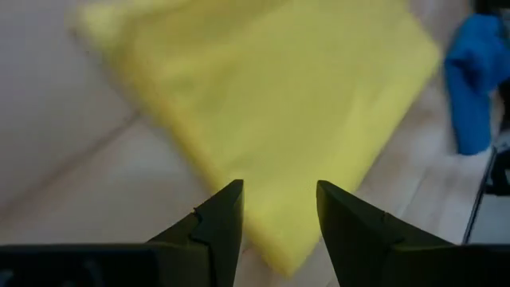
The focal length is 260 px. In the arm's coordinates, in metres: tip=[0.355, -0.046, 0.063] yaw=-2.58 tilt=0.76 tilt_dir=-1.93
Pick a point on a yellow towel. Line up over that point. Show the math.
Yellow towel: at (279, 80)
Going straight down, the gripper lands at: (228, 186)
Offset right in the picture: about 0.032 m
Offset up in the picture: about 0.065 m
Picture right, in the arm's axes = (cos(yaw), sin(yaw)) = (cos(-2.58), sin(-2.58)) = (-0.846, -0.533)
Picture up, in the arm's axes = (-sin(yaw), cos(yaw)) = (0.533, -0.846)
Move = offset right * picture right + offset up * picture up = 0.032 * (-0.846, -0.533) + 0.065 * (0.533, -0.846) = (0.008, -0.072) m
New position = tip + move = (0.355, -0.046) + (0.008, -0.072) = (0.363, -0.118) m
Length of the move = sqrt(0.008^2 + (-0.072)^2) = 0.072 m
Lined up before moving (within 0.02 m)? 0.072 >= 0.02, so no
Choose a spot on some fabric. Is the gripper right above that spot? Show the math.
Fabric: at (476, 62)
Going straight down, the gripper lands at: (228, 186)
Offset right in the picture: about 0.318 m
Offset up in the picture: about 0.137 m
Picture right, in the arm's axes = (cos(yaw), sin(yaw)) = (cos(-2.58), sin(-2.58)) = (-0.846, -0.533)
Picture up, in the arm's axes = (-sin(yaw), cos(yaw)) = (0.533, -0.846)
Move = offset right * picture right + offset up * picture up = 0.318 * (-0.846, -0.533) + 0.137 * (0.533, -0.846) = (-0.196, -0.285) m
New position = tip + move = (0.355, -0.046) + (-0.196, -0.285) = (0.159, -0.331) m
Length of the move = sqrt((-0.196)^2 + (-0.285)^2) = 0.346 m
Lined up (within 0.02 m)? 0.346 >= 0.02, so no
